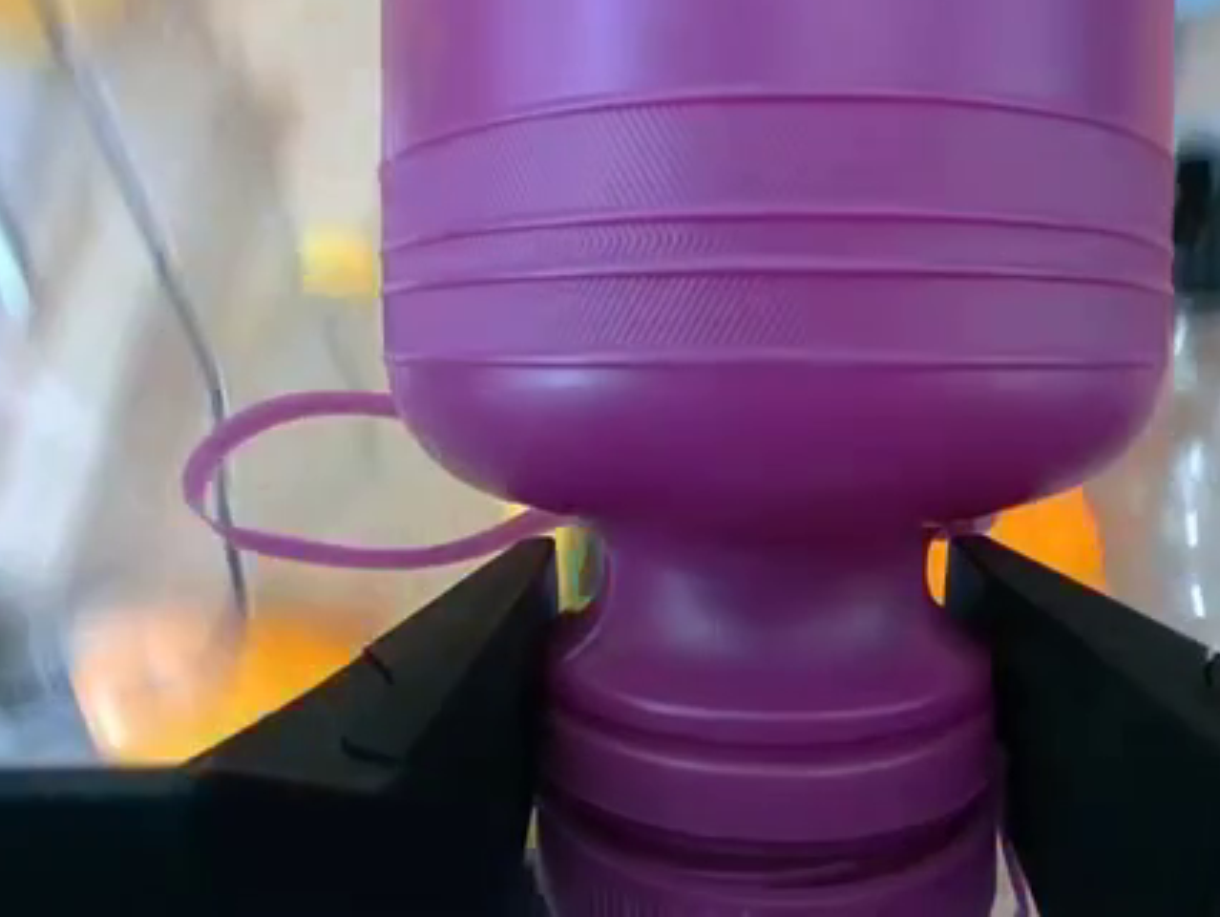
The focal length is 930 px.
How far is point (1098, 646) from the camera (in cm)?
7.6
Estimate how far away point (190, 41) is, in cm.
26.8
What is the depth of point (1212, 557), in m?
0.28
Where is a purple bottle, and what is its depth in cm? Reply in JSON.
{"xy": [780, 141], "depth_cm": 7.0}
